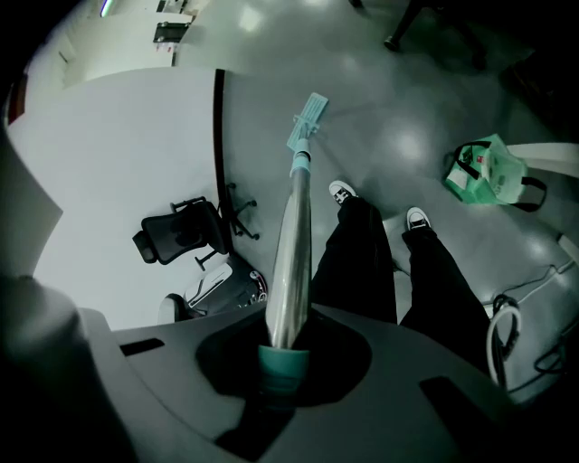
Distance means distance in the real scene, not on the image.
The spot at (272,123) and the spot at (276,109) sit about 10.1cm from each other.
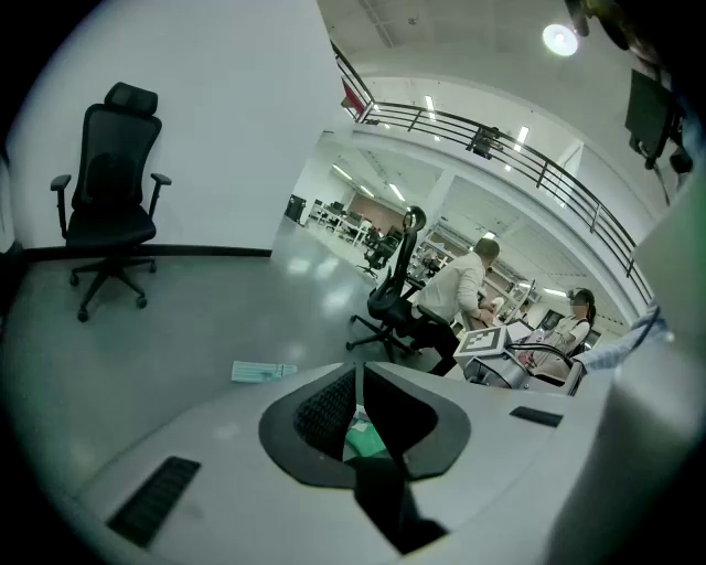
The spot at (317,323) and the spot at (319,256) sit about 191.9cm from each other.
